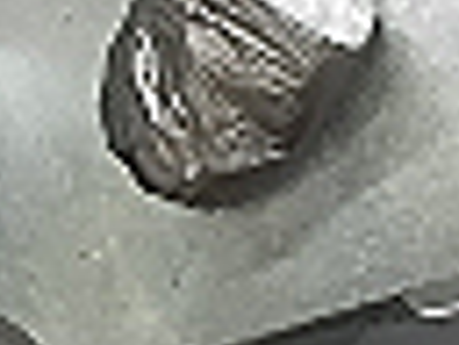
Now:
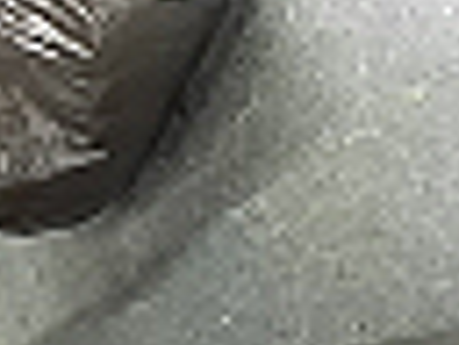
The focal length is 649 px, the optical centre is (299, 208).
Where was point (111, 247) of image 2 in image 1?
[256, 221]
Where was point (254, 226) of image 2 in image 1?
[383, 202]
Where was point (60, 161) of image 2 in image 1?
[260, 157]
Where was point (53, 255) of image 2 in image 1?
[204, 229]
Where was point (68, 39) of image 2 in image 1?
[287, 77]
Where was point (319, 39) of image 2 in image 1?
[435, 72]
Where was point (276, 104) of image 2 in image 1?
[400, 116]
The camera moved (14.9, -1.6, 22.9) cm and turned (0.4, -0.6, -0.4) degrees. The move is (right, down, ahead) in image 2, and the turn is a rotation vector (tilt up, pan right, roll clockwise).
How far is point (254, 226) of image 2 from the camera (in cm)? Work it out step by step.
In image 1: (383, 202)
Lens distortion: small
Corrected for the turn = (383, 202) rotated by (-0.4, 0.6, 0.4) degrees = (390, 207)
Shift in x = 390 - 254 = 136 px
Pixels from centre = 390 - 299 = 91 px
Depth = (focal length * move right - pixels from centre * move ahead) / shift = (649 * 14.9 - 91 * 22.9) / 136 = (9670.1 - 2083.9) / 136 = 7586.2 / 136 = 55.8 cm
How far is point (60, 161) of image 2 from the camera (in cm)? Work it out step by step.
In image 1: (260, 157)
Lens distortion: small
Corrected for the turn = (260, 157) rotated by (-0.4, 0.6, 0.4) degrees = (267, 161)
Shift in x = 267 - 60 = 207 px
Pixels from centre = 267 - 299 = -32 px
Depth = (focal length * move right - pixels from centre * move ahead) / shift = (649 * 14.9 - (-32) * 22.9) / 207 = (9670.1 - (-732.8)) / 207 = 10402.9 / 207 = 50.3 cm
